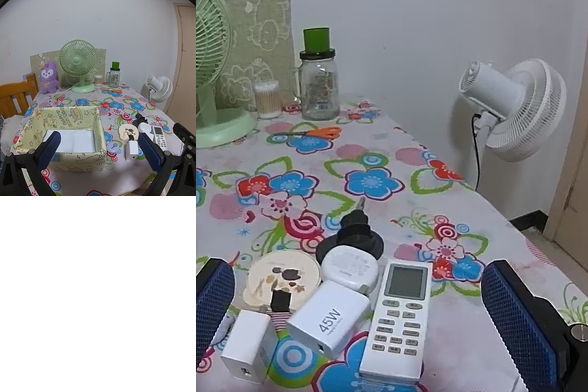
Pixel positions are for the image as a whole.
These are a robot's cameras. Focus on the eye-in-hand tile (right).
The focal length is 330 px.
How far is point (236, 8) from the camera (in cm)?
62.7
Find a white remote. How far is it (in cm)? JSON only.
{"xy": [400, 322], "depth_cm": 23.6}
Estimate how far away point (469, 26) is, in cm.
81.8
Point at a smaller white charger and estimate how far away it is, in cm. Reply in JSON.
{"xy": [249, 346], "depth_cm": 19.9}
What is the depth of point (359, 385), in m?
0.20
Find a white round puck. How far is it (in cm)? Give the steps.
Position in the image: (351, 268)
Opposite edges: (323, 258), (377, 277)
Apparent span = sqrt((377 - 323)**2 + (277 - 258)**2) = 57 px
Real span ~ 5.2 cm
Depth = focal length * real span / apparent span = 330 * 5.2 / 57 = 30.1 cm
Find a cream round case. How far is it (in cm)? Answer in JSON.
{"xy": [282, 277], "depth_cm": 29.3}
